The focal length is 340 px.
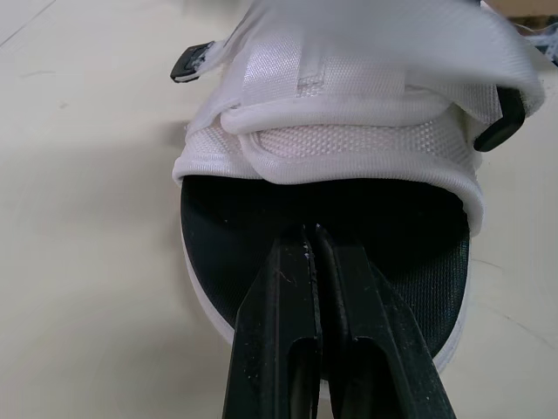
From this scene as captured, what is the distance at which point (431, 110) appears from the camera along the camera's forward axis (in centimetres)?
9.1

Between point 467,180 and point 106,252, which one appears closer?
point 467,180

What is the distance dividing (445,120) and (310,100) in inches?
1.49

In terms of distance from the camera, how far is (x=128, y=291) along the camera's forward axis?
117 mm

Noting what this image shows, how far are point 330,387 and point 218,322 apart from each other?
0.151ft

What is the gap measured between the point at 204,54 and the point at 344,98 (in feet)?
0.292

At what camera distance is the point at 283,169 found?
9.4 centimetres

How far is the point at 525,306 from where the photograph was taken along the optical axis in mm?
106

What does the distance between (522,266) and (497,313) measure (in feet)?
0.072

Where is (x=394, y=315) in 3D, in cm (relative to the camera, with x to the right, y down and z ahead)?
(2.1, 1.9, 6.2)

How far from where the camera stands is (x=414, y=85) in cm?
9.0

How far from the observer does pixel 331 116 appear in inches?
3.59

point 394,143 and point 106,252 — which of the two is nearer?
point 394,143

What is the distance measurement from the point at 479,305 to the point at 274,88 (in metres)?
0.089

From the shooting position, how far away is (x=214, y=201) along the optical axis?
116 millimetres

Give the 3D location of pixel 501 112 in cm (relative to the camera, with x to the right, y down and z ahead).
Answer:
(6.0, -2.6, 9.2)

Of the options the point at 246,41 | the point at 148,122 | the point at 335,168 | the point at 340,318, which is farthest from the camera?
the point at 148,122

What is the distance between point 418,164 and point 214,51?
100mm

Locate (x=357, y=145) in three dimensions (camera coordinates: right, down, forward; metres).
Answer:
(0.020, -0.017, 0.090)

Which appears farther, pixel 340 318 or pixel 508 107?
pixel 508 107

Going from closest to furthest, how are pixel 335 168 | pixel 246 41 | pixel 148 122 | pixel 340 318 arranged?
1. pixel 340 318
2. pixel 335 168
3. pixel 246 41
4. pixel 148 122

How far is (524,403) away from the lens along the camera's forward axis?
9.1cm

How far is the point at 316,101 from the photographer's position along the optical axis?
9.2 cm
